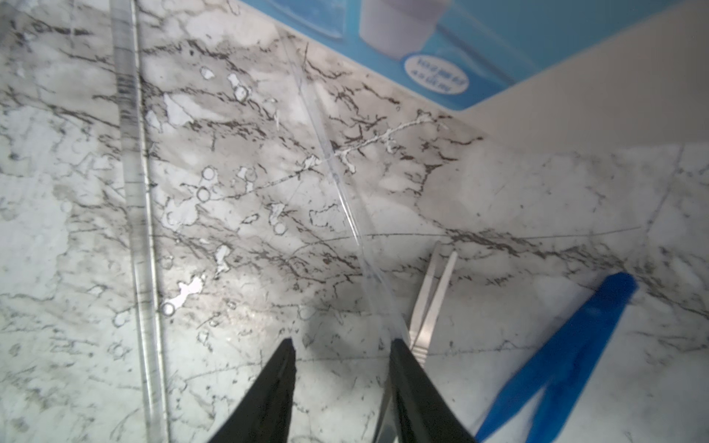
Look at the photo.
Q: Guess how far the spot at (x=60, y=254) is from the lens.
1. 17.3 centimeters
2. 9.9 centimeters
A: 2
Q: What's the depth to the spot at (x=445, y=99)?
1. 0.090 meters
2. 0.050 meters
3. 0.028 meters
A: 1
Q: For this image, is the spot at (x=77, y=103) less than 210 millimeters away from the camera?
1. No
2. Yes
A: 2
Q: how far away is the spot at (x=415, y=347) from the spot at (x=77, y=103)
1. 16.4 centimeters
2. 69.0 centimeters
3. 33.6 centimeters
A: 1
